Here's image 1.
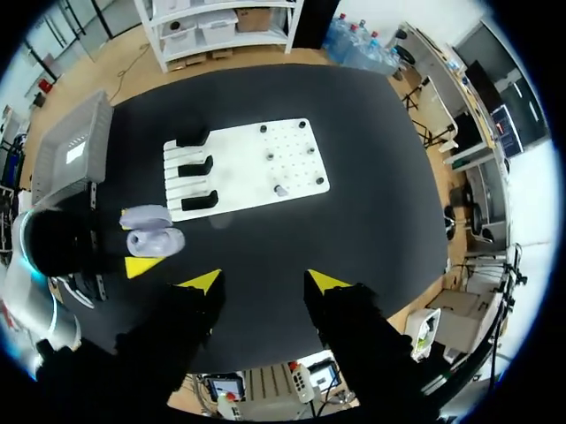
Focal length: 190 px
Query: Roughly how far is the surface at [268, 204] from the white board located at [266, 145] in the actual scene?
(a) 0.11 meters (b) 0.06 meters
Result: (a)
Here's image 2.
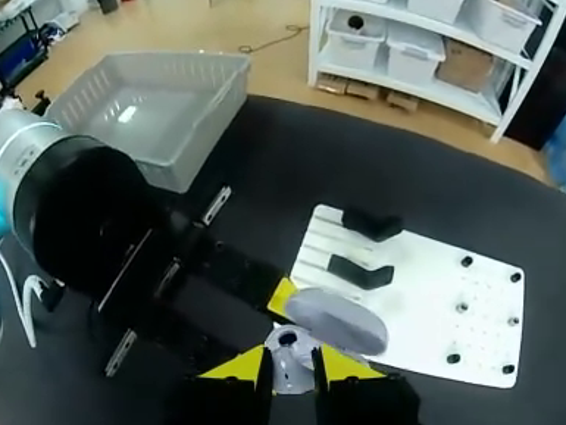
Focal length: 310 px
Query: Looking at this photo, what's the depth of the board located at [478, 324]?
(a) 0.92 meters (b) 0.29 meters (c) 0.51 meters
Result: (b)
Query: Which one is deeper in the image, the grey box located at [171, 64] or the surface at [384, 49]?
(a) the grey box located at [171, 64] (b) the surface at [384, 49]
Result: (b)
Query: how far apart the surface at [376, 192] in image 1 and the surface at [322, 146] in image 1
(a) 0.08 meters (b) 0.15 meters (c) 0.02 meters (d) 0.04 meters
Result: (b)
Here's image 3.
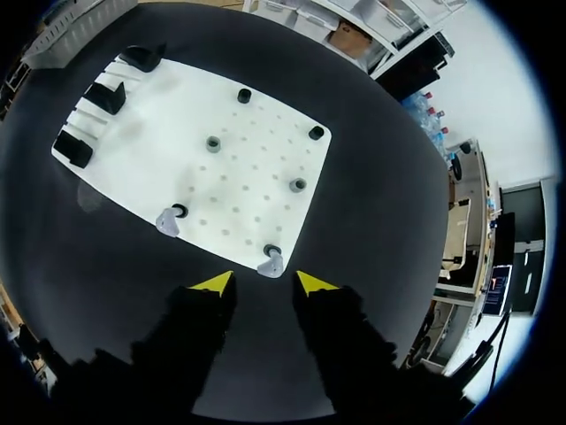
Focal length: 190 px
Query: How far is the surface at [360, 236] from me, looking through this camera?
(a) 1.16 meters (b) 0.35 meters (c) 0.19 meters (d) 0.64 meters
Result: (c)
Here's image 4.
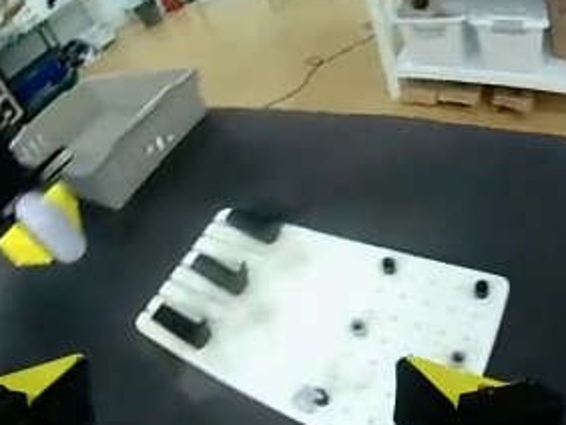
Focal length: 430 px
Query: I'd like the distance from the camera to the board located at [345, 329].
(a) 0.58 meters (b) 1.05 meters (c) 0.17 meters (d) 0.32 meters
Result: (d)
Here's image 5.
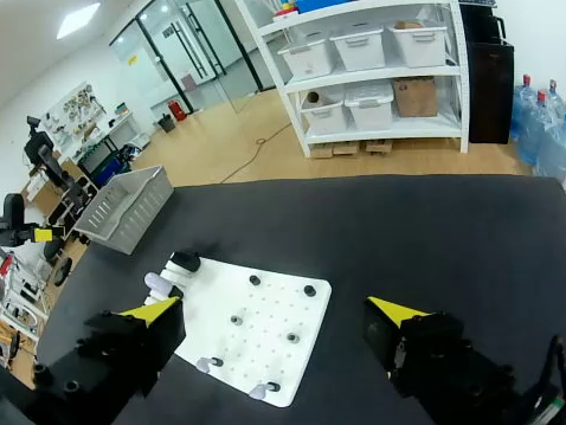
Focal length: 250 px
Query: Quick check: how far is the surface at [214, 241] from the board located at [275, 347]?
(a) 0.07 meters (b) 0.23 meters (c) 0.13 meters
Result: (b)
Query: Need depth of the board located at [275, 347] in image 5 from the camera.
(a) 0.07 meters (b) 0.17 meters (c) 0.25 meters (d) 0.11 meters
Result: (c)
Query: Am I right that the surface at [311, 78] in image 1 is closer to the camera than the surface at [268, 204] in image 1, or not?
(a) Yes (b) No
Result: (b)
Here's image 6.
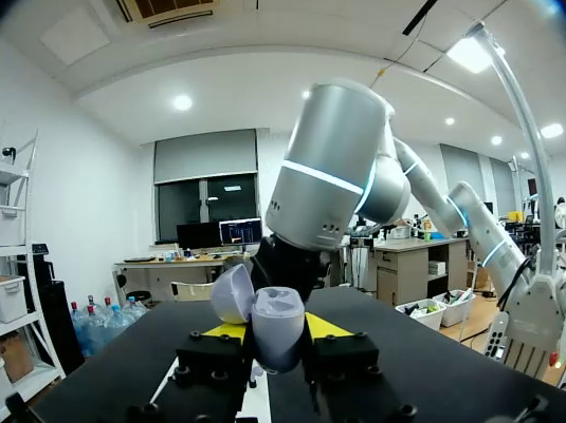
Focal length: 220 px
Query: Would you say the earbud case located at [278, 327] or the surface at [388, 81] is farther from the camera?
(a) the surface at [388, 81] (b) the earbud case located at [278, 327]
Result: (a)
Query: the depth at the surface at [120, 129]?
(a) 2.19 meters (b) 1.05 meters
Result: (a)
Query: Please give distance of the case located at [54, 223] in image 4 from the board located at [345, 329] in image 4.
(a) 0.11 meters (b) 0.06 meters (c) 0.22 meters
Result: (c)
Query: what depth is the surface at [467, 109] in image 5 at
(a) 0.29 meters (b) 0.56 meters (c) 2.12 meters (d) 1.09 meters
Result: (d)
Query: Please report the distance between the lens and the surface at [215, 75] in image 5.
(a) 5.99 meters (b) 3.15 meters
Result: (b)
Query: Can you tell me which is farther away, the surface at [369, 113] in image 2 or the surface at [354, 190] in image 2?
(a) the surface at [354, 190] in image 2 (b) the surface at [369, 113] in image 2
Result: (b)
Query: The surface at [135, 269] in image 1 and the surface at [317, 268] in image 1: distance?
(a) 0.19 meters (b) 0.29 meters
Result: (b)
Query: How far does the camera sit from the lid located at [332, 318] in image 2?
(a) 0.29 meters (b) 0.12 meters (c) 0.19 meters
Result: (b)
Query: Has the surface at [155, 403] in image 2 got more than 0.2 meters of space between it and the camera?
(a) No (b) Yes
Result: (b)
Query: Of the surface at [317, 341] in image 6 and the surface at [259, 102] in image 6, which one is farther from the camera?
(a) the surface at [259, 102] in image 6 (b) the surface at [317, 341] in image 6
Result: (a)
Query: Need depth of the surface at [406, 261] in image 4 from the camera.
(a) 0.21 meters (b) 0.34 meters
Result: (b)
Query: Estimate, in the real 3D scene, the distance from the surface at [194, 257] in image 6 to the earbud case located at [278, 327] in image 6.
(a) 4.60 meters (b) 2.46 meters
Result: (b)
